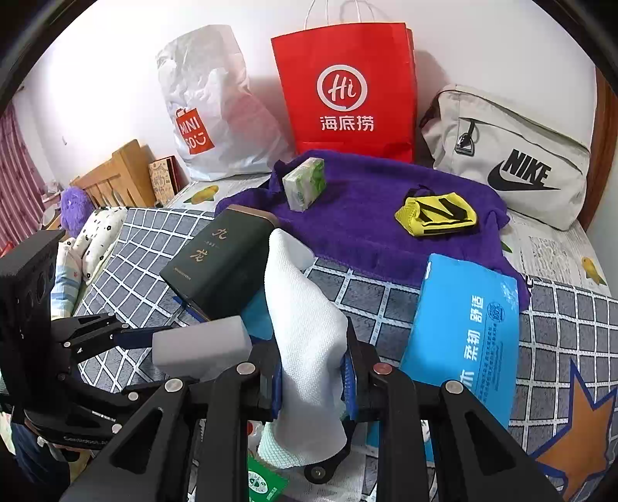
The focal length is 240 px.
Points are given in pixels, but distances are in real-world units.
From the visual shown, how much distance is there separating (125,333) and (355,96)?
0.430m

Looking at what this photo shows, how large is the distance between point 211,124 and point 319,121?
0.194 meters

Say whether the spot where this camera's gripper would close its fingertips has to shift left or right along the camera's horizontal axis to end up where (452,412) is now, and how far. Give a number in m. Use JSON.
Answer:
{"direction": "right", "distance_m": 0.040}

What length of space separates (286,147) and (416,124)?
26.0 cm

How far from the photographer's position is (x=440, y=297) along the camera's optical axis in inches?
5.99

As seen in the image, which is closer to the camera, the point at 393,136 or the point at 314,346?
the point at 314,346

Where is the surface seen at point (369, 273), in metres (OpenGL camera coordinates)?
(0.058, -0.011, -0.242)

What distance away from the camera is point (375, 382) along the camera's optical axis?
0.239 ft

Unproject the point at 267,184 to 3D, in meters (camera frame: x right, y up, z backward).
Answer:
(-0.072, 0.123, -0.354)

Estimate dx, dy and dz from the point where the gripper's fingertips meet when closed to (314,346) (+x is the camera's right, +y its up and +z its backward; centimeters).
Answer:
(-0.1, 0.6, 4.7)

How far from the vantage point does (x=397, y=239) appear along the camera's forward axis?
267 mm

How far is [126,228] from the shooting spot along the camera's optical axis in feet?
1.320

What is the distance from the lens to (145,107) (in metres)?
0.554

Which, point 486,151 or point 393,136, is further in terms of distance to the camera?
point 393,136

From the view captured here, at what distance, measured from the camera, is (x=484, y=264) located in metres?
0.199

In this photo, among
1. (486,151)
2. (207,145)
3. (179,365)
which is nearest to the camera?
(179,365)

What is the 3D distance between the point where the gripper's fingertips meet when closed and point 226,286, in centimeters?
11.2

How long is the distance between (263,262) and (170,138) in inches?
29.66

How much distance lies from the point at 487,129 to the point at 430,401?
389 millimetres

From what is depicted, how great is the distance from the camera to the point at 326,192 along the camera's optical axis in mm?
359

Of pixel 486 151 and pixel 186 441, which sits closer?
pixel 186 441

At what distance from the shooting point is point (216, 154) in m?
0.395

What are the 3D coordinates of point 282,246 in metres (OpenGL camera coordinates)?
(-0.014, 0.008, -0.111)

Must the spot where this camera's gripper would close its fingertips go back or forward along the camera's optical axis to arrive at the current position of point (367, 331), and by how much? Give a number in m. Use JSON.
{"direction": "forward", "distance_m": 0.074}

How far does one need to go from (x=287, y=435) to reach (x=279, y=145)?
0.472 m

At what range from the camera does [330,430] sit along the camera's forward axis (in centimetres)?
8.4

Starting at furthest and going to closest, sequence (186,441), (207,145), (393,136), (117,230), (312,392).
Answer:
(117,230), (207,145), (393,136), (312,392), (186,441)
